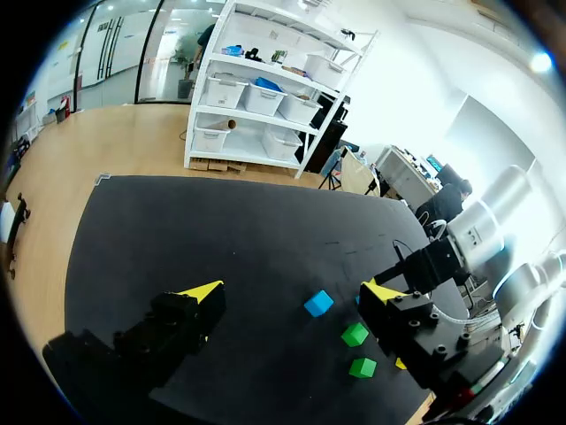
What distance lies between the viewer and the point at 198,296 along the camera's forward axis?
0.263ft

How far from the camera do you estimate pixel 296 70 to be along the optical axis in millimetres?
1144

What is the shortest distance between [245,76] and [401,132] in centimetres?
257.2

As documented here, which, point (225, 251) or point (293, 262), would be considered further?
point (293, 262)

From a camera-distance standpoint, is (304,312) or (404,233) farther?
(404,233)

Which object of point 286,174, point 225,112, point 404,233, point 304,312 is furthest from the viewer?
point 286,174

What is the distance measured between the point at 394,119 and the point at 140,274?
10.522 ft

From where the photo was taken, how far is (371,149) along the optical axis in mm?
2652

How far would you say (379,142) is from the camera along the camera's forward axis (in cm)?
258.3

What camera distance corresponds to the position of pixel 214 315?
0.087 m

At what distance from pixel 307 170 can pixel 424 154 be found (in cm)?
278.1

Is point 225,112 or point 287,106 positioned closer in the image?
point 225,112

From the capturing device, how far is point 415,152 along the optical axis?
2.852 meters

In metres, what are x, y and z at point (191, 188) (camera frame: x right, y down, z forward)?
(-0.211, -0.060, 0.350)

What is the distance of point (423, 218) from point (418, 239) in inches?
51.87

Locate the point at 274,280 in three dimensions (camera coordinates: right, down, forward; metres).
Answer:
(-0.028, 0.106, 0.299)

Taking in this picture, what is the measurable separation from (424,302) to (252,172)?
1.783 m

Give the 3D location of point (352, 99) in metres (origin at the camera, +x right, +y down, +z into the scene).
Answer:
(0.778, -1.492, 1.951)

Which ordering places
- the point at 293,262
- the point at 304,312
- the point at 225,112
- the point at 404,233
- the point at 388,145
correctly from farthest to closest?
1. the point at 388,145
2. the point at 225,112
3. the point at 404,233
4. the point at 293,262
5. the point at 304,312

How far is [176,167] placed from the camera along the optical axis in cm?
139.7

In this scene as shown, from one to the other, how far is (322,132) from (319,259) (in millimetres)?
1552

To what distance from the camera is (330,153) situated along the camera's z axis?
2022 mm

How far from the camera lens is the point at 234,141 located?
1.649m
